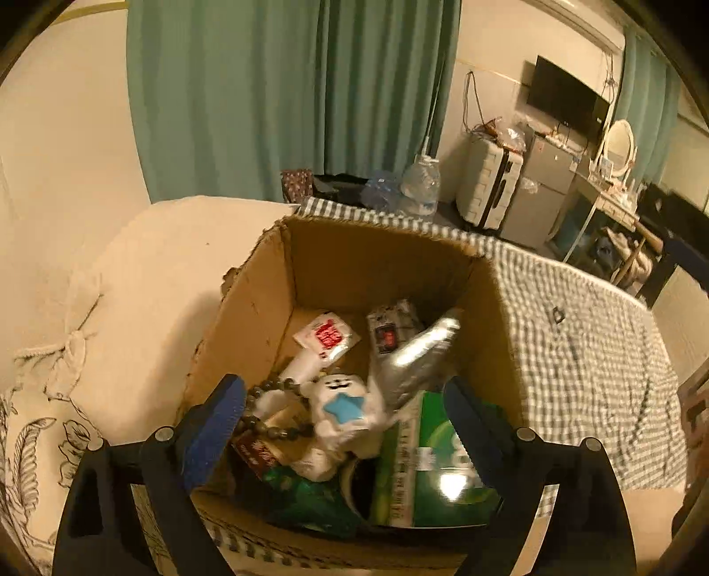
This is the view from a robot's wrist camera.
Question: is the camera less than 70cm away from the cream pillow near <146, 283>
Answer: Yes

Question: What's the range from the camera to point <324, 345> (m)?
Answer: 0.317

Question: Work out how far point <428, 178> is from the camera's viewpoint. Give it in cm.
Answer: 137.9

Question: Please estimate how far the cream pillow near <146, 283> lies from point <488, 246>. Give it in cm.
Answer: 60.6

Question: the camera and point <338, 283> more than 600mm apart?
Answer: No

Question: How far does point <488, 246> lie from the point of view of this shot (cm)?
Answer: 45.6

